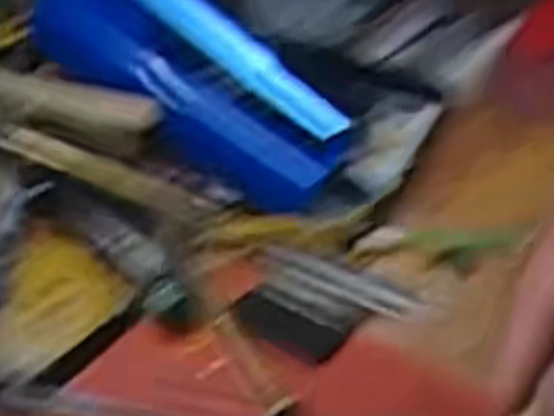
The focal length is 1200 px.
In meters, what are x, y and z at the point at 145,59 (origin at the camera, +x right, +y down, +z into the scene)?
(-0.046, -0.052, 0.421)

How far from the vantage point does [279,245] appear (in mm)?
416

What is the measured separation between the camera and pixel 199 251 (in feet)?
1.374

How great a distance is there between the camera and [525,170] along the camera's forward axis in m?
0.458

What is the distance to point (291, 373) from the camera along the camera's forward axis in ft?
1.248

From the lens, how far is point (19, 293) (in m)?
0.406

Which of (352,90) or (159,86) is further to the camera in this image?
(352,90)

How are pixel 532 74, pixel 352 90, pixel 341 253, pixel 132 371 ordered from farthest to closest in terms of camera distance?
pixel 532 74 → pixel 352 90 → pixel 341 253 → pixel 132 371

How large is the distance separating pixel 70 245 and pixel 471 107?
172 mm

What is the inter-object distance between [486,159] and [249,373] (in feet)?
0.451

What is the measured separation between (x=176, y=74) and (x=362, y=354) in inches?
4.56

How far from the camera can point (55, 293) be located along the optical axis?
1.334 ft

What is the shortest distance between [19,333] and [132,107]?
8.7cm

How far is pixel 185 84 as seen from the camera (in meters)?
0.416

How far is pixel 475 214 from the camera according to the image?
1.465ft

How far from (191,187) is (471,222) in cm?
10.4

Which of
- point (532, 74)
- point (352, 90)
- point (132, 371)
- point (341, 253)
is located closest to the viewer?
point (132, 371)

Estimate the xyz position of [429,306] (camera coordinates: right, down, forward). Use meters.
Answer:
(0.052, 0.033, 0.411)

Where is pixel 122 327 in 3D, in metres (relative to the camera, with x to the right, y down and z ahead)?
(-0.051, 0.039, 0.390)

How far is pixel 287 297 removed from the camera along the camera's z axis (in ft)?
1.347

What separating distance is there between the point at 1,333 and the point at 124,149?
7.8 cm

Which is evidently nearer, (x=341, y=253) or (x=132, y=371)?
(x=132, y=371)

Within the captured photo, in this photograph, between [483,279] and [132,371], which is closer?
[132,371]
